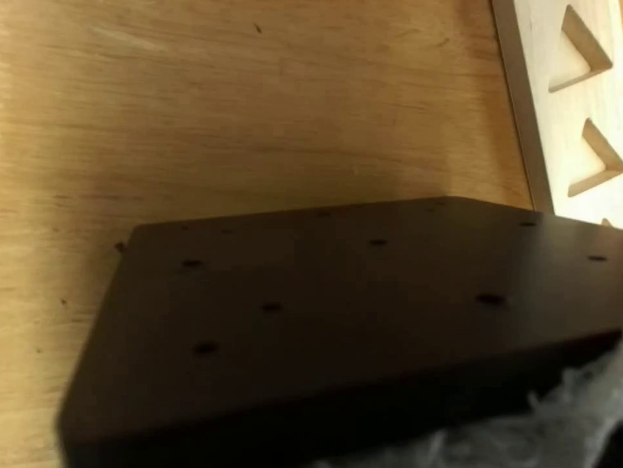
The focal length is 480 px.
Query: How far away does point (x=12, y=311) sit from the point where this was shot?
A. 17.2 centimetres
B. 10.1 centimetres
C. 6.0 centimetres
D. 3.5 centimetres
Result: A
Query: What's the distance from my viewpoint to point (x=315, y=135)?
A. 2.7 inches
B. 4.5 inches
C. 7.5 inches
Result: C
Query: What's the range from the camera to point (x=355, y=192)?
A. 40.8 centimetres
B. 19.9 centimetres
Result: B
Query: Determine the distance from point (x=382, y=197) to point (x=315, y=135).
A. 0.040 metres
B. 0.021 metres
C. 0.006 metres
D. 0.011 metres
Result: A
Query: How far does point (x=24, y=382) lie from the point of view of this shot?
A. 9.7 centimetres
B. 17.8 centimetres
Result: B
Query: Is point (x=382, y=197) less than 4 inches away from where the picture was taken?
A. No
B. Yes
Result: A
